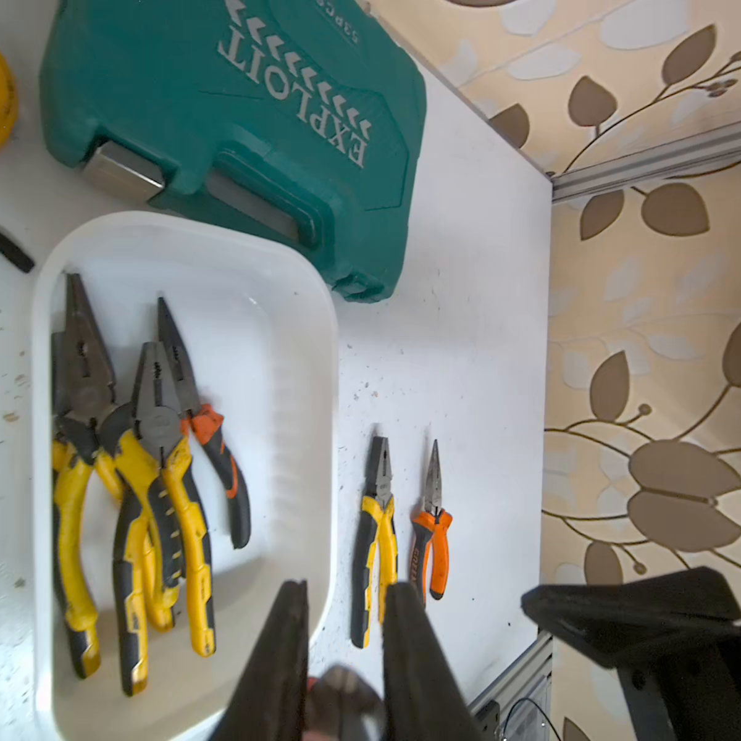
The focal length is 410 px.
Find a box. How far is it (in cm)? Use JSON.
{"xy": [271, 385], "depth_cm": 31.4}
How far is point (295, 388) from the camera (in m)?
0.30
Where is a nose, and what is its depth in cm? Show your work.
Pixel: (344, 696)
Edges: (305, 702), (383, 702)
Size in the image = 383 - 305 = 78 px
Physical size ≈ 1.2 cm
Distance = focal length · physical size / size in the image = 410 · 1.2 / 78 = 6.3 cm
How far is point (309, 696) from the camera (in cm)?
6.3
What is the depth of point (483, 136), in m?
0.53
